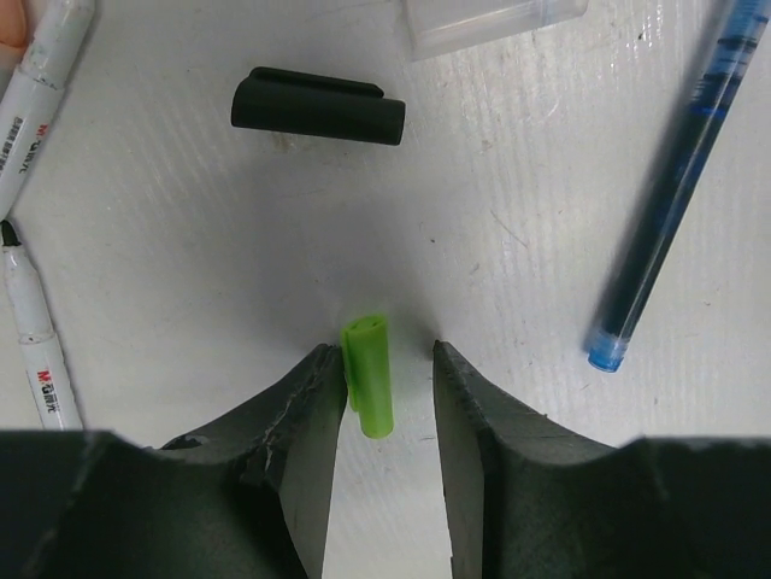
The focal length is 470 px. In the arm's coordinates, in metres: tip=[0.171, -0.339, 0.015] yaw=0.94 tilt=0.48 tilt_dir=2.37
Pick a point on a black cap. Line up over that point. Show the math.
Black cap: pixel (282, 101)
Where the gripper would land: (386, 351)
Gap right in the image ≈ -0.025 m
Gap up in the image ≈ 0.073 m
Image right, in the arm's axes = (cos(yaw), sin(yaw)) = (cos(0.94), sin(0.94)) = (0.590, 0.808)
Image up, in the arm's axes = (-sin(yaw), cos(yaw)) = (-0.808, 0.590)
Move = gap right × image right + gap up × image up = -0.025 × (0.590, 0.808) + 0.073 × (-0.808, 0.590) = (-0.074, 0.023) m
New position = tip + move = (0.171, -0.339) + (-0.074, 0.023) = (0.097, -0.316) m
Length of the move = √((-0.074)² + 0.023²) = 0.077 m
Lined up already (within 0.02 m)? 0.077 ≥ 0.02, so no
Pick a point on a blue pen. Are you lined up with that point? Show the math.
Blue pen: pixel (742, 36)
Where the gripper would land: (386, 351)
Gap right in the image ≈ 0.085 m
Gap up in the image ≈ 0.088 m
Image right, in the arm's axes = (cos(yaw), sin(yaw)) = (cos(0.94), sin(0.94)) = (0.590, 0.808)
Image up, in the arm's axes = (-sin(yaw), cos(yaw)) = (-0.808, 0.590)
Move = gap right × image right + gap up × image up = 0.085 × (0.590, 0.808) + 0.088 × (-0.808, 0.590) = (-0.021, 0.121) m
New position = tip + move = (0.171, -0.339) + (-0.021, 0.121) = (0.150, -0.218) m
Length of the move = √((-0.021)² + 0.121²) = 0.123 m
Lined up (within 0.02 m)? 0.123 ≥ 0.02, so no
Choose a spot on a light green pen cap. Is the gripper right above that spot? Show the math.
Light green pen cap: pixel (365, 337)
Where the gripper would land: (386, 351)
Gap right in the image ≈ -0.006 m
Gap up in the image ≈ 0.009 m
Image right, in the arm's axes = (cos(yaw), sin(yaw)) = (cos(0.94), sin(0.94)) = (0.590, 0.808)
Image up, in the arm's axes = (-sin(yaw), cos(yaw)) = (-0.808, 0.590)
Move = gap right × image right + gap up × image up = -0.006 × (0.590, 0.808) + 0.009 × (-0.808, 0.590) = (-0.011, 0.000) m
New position = tip + move = (0.171, -0.339) + (-0.011, 0.000) = (0.160, -0.339) m
Length of the move = √((-0.011)² + 0.000²) = 0.011 m
Lined up (within 0.02 m)? 0.011 < 0.02, so yes
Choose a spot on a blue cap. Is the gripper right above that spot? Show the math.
Blue cap: pixel (608, 349)
Where the gripper would land: (386, 351)
Gap right in the image ≈ 0.068 m
Gap up in the image ≈ 0.003 m
Image right, in the arm's axes = (cos(yaw), sin(yaw)) = (cos(0.94), sin(0.94)) = (0.590, 0.808)
Image up, in the arm's axes = (-sin(yaw), cos(yaw)) = (-0.808, 0.590)
Move = gap right × image right + gap up × image up = 0.068 × (0.590, 0.808) + 0.003 × (-0.808, 0.590) = (0.038, 0.057) m
New position = tip + move = (0.171, -0.339) + (0.038, 0.057) = (0.209, -0.282) m
Length of the move = √(0.038² + 0.057²) = 0.069 m
Lined up (within 0.02 m)? 0.069 ≥ 0.02, so no
